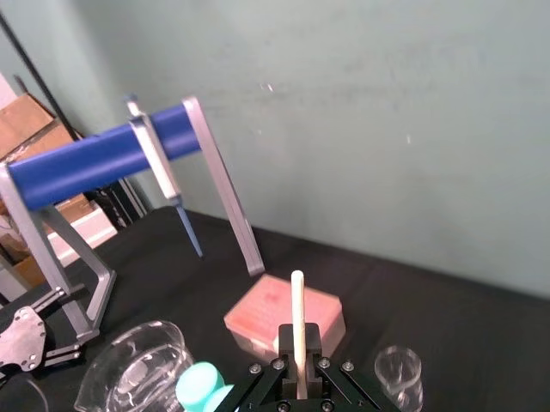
Input: Which of the surface at [210, 18] and the surface at [95, 132] is the camera farther from?
(A) the surface at [210, 18]
(B) the surface at [95, 132]
Output: (B) the surface at [95, 132]
Input: Say which is more distant from the camera: the surface at [439, 370] or the surface at [101, 317].
(A) the surface at [439, 370]
(B) the surface at [101, 317]
Output: (B) the surface at [101, 317]
Input: how far away is the surface at [516, 180] from the camera in this shot
(A) 576 millimetres
(B) 305 millimetres
Output: (A) 576 millimetres
Input: In this photo, does the surface at [142, 269] lie less than 1000 millimetres from the point the shot was taken from?
(A) No
(B) Yes
Output: (B) Yes
Input: Estimate how far from the lens the surface at [149, 338] is.
(A) 617 millimetres
(B) 1157 millimetres
(C) 329 millimetres
Output: (C) 329 millimetres
